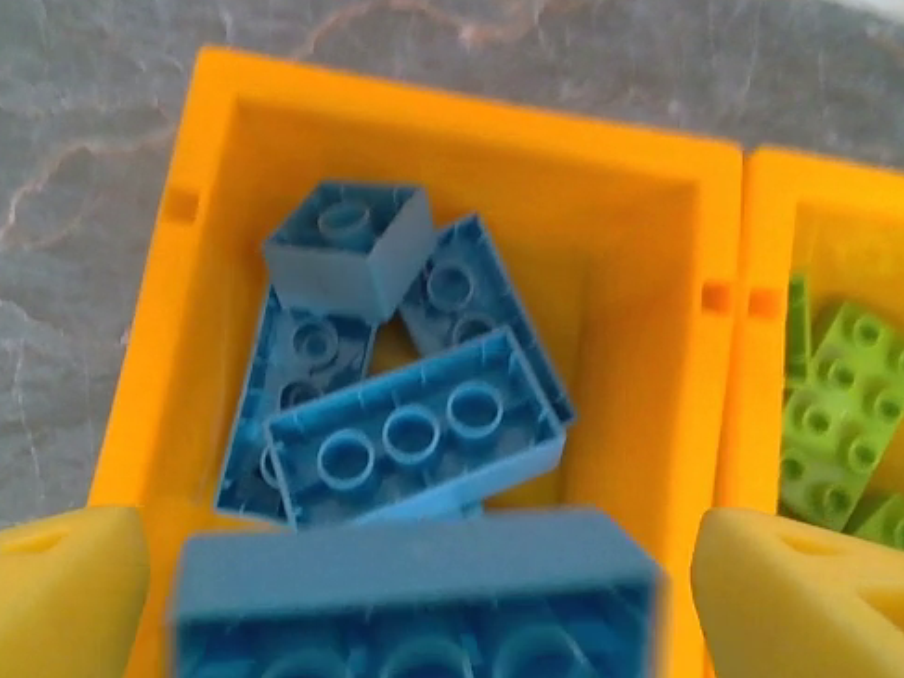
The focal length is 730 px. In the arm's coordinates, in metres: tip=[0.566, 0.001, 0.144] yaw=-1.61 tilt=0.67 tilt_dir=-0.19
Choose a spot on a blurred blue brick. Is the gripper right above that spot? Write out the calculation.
Blurred blue brick: pixel (416, 613)
Where the gripper would land: (417, 541)
Offset right in the image ≈ -0.003 m
Offset up in the image ≈ -0.005 m
Image right, in the arm's axes = (cos(yaw), sin(yaw)) = (cos(-1.61), sin(-1.61)) = (-0.039, -0.999)
Image up, in the arm's axes = (-sin(yaw), cos(yaw)) = (0.999, -0.039)
Move = offset right × image right + offset up × image up = -0.003 × (-0.039, -0.999) + (-0.005) × (0.999, -0.039) = (-0.005, 0.003) m
Target = tip + move = (0.566, 0.001) + (-0.005, 0.003) = (0.561, 0.004) m
Length of the move = √((-0.005)² + 0.003²) = 0.006 m
Lined up (within 0.02 m)? 0.006 < 0.02, so yes
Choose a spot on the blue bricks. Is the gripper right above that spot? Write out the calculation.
Blue bricks: pixel (383, 381)
Where the gripper would land: (417, 541)
Offset right in the image ≈ 0.000 m
Offset up in the image ≈ 0.025 m
Image right, in the arm's axes = (cos(yaw), sin(yaw)) = (cos(-1.61), sin(-1.61)) = (-0.039, -0.999)
Image up, in the arm's axes = (-sin(yaw), cos(yaw)) = (0.999, -0.039)
Move = offset right × image right + offset up × image up = 0.000 × (-0.039, -0.999) + 0.025 × (0.999, -0.039) = (0.025, -0.001) m
Target = tip + move = (0.566, 0.001) + (0.025, -0.001) = (0.591, 0.000) m
Length of the move = √(0.025² + (-0.001)²) = 0.025 m
Lined up (within 0.02 m)? 0.025 ≥ 0.02, so no
